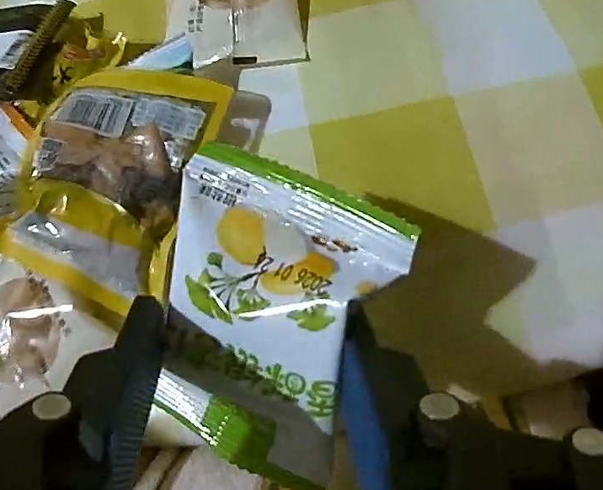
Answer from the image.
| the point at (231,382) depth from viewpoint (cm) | 12.4 |
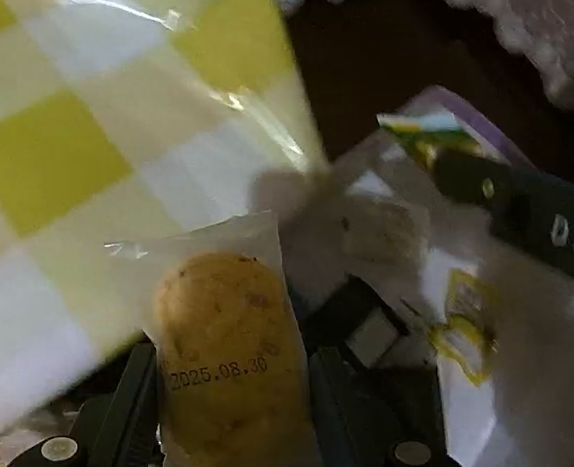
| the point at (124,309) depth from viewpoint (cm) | 16.8 |
